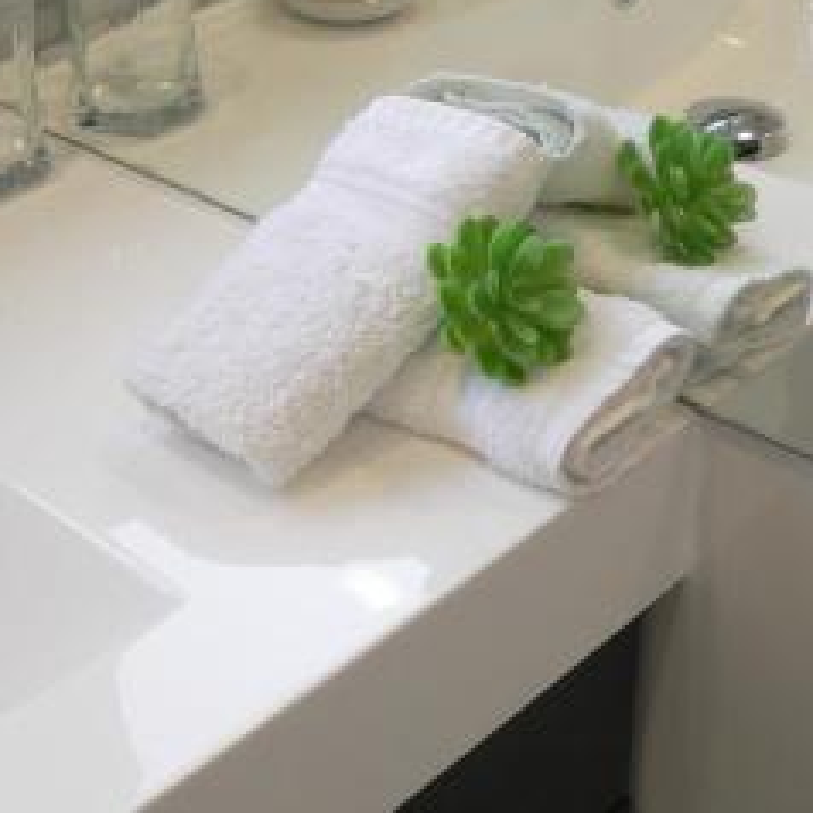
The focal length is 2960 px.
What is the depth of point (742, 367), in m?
1.16
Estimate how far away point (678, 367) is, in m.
1.14
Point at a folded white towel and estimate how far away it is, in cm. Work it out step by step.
Position in the image: (333, 285)
Opposite edges: (196, 432), (486, 121)
Span in the image = √((486 - 196)² + (432 - 121)²) = 425 px
True span ≈ 16.2 cm
Distance from the camera = focal length · true span / span in the image = 2960 · 16.2 / 425 = 112.8 cm
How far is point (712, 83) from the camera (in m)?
1.43
